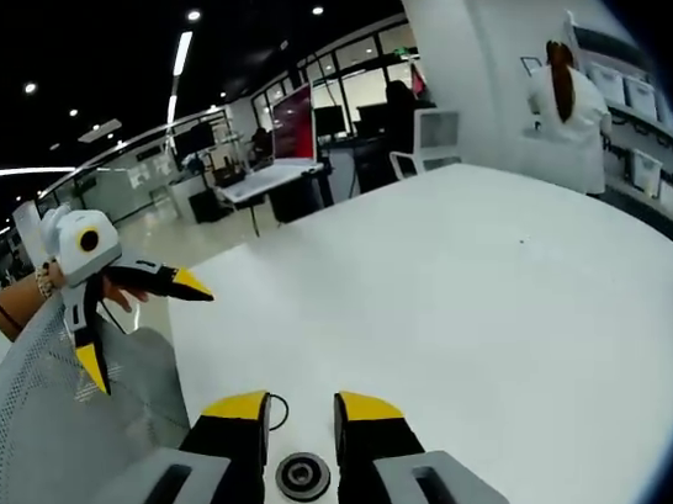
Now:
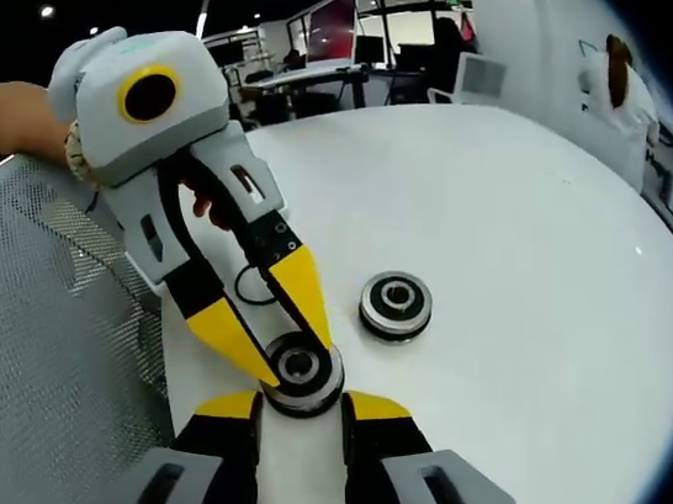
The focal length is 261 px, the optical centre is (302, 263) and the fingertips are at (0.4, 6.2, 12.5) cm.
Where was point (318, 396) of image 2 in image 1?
[315, 488]
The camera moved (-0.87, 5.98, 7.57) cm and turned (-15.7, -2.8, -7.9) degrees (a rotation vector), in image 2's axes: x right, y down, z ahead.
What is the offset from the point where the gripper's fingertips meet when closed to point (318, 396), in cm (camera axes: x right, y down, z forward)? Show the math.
In image 1: (315, 488)
Lens distortion: too large to triangulate
Depth by eye ≈ 10.8 cm
Right of the camera ≈ 0.7 cm
Down from the camera ≈ 6.1 cm
Offset = (right, down, depth) − fingertips = (0.7, 6.1, 10.8) − (0.4, 6.2, 12.5) = (0.3, -0.1, -1.7) cm
Between the fingers? yes
